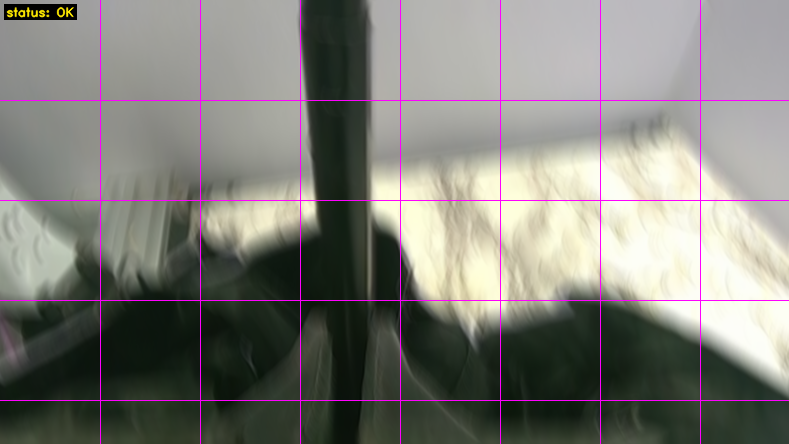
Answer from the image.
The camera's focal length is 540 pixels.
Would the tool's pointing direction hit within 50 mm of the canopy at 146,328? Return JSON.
{"estimate": false}
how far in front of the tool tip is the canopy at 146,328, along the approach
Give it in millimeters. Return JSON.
{"estimate_mm": 31}
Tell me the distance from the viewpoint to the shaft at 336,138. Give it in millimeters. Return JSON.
{"estimate_mm": 75}
